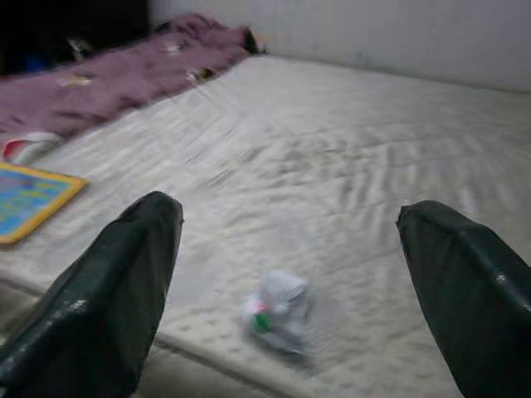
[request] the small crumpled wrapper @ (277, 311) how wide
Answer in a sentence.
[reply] I'd say 66 millimeters.
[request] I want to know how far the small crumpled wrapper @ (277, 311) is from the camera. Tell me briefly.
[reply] 349 millimeters, roughly.
